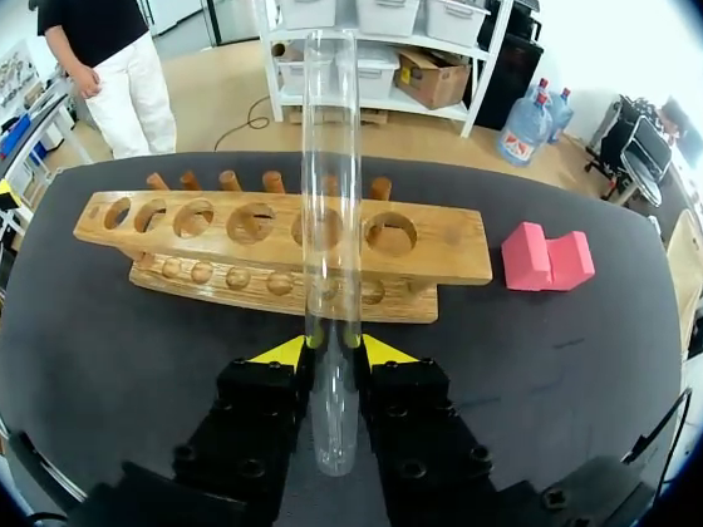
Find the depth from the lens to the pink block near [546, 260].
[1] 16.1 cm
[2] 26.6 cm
1
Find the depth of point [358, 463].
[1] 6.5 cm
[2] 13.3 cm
2
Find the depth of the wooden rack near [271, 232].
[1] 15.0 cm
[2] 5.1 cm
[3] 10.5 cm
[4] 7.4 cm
3
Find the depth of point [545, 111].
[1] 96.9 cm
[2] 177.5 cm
1
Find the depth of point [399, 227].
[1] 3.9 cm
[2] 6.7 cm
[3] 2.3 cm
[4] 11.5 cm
4
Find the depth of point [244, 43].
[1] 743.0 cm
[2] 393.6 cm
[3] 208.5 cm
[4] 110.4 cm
3
